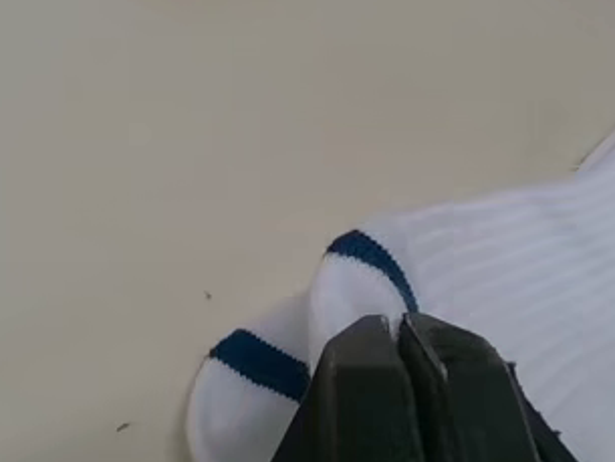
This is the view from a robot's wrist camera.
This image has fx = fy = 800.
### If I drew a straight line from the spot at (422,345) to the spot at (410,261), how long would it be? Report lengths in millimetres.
Roughly 54 mm in a straight line.

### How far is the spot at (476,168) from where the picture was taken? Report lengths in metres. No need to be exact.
The spot at (476,168) sits about 0.18 m away.

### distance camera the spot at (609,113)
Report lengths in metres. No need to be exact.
0.23 m.

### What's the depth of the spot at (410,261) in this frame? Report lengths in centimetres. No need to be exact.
About 13 cm from the camera.

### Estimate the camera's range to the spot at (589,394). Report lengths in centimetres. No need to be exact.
Around 13 cm.

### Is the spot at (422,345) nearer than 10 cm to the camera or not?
Yes.

